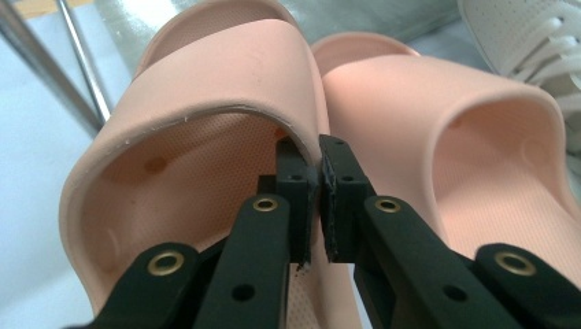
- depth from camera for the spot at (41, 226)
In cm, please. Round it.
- 18cm
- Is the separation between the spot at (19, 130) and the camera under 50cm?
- Yes
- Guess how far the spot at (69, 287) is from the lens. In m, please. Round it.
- 0.16m
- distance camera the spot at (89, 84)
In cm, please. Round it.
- 24cm
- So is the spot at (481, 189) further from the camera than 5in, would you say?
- Yes
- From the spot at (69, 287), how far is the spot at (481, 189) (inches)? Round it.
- 9in
